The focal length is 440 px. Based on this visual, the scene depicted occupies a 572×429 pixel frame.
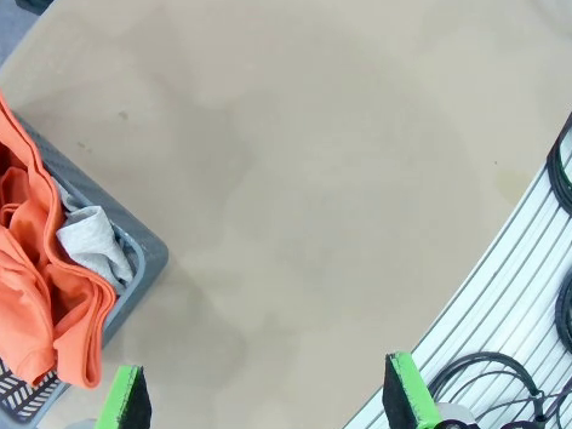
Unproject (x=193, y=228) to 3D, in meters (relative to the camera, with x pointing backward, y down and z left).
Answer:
(-0.452, 0.014, 0.097)

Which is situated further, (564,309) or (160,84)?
(564,309)

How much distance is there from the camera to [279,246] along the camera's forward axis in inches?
17.87

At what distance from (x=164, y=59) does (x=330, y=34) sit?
18.7 centimetres

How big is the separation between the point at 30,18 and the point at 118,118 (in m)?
1.329

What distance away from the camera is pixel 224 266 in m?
0.452

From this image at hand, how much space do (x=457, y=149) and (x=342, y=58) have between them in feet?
0.532

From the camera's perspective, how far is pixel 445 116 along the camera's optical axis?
0.463m

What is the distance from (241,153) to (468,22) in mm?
318

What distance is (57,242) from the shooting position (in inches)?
12.60

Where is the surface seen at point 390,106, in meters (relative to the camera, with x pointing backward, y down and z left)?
(-0.461, -0.119, -0.115)

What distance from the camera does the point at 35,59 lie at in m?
0.451

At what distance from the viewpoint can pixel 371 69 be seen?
0.461 metres

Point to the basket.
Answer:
(149, 259)

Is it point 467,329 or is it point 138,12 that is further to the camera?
point 467,329

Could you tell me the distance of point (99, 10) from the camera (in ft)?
1.491

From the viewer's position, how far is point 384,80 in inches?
18.17

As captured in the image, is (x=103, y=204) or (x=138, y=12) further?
(x=138, y=12)
